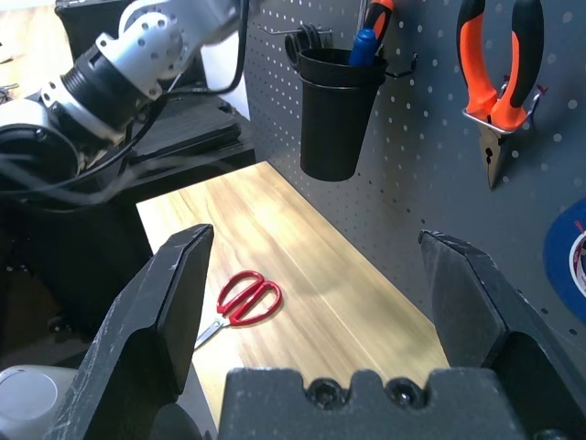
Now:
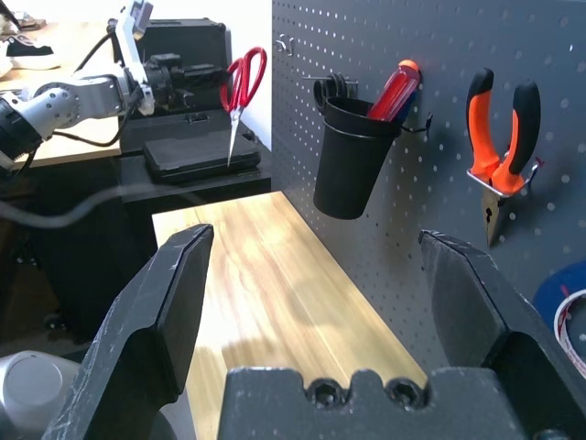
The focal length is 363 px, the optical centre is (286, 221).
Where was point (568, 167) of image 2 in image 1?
[574, 91]
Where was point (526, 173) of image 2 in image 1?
[528, 104]
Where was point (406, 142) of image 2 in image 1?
[392, 89]
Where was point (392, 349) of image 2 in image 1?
[400, 307]
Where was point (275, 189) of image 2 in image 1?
[259, 159]
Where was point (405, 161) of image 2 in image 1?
[392, 111]
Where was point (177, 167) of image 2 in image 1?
[155, 150]
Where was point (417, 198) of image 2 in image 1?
[410, 148]
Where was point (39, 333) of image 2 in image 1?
[46, 337]
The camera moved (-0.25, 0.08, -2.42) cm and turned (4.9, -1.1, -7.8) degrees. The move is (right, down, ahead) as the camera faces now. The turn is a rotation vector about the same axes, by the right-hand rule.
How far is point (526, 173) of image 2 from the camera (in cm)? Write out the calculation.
Match in image 1: (528, 104)
Lens distortion: small
With the camera's turn undone = (528, 104) rotated by (-4.9, 1.1, 7.8) degrees = (545, 170)
Shift in x = 545 - 526 = 19 px
Pixels from centre = 545 - 286 = 259 px
Depth = (focal length * move right - pixels from centre * move ahead) / shift = (363 * (-0.25) - 259 * (-2.42)) / 19 = (-90.75 - (-626.78)) / 19 = 536.03 / 19 = 28.2 cm
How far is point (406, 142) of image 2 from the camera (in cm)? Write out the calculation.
Match in image 1: (392, 89)
Lens distortion: small
With the camera's turn undone = (392, 89) rotated by (-4.9, 1.1, 7.8) degrees = (411, 138)
Shift in x = 411 - 406 = 5 px, too small to triangulate
Depth ≈ 41.6 cm
